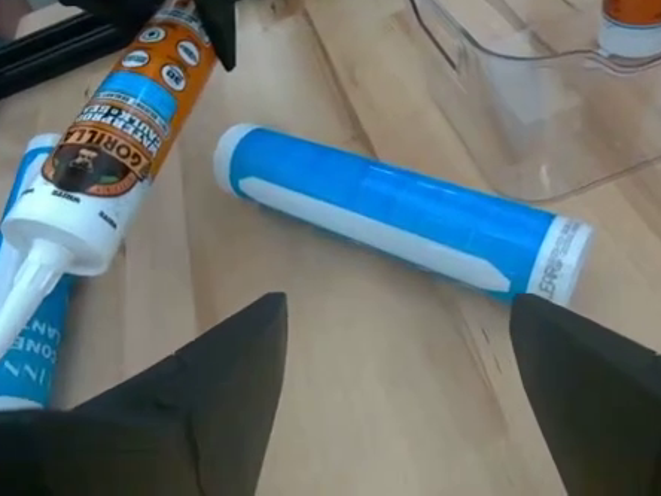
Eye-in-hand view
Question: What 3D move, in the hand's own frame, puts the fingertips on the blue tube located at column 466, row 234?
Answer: Right 4.0 cm / down 2.5 cm / forward 11.4 cm.

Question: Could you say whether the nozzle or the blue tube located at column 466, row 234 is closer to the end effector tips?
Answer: The blue tube.

